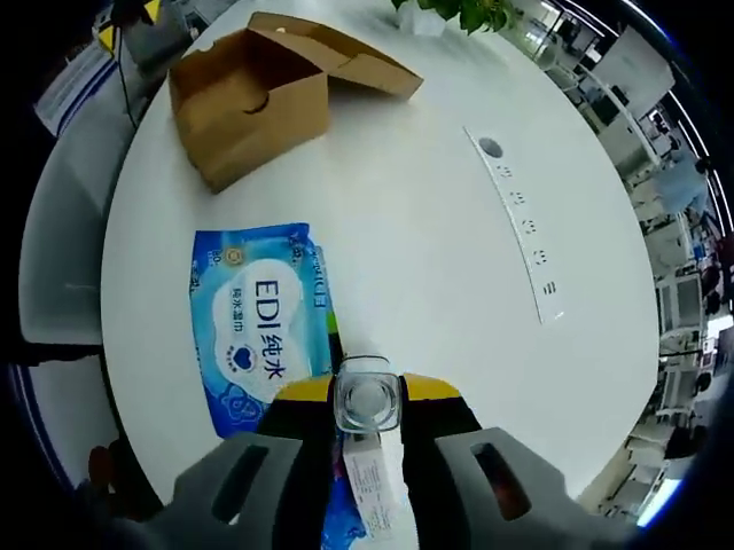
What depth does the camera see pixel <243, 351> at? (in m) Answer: The camera is 0.155 m from pixel <243, 351>.
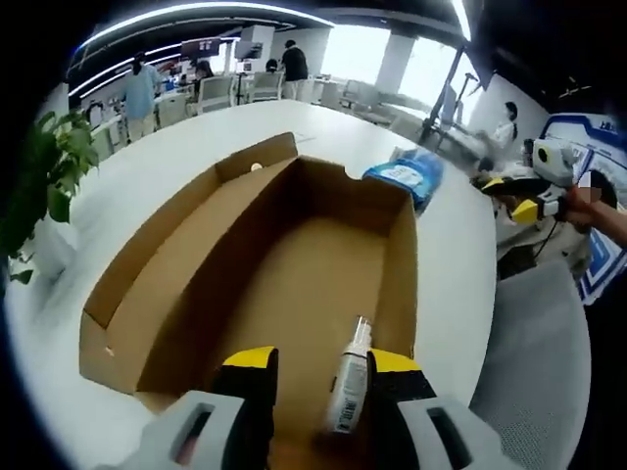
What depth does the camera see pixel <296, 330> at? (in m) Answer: The camera is 0.195 m from pixel <296, 330>.
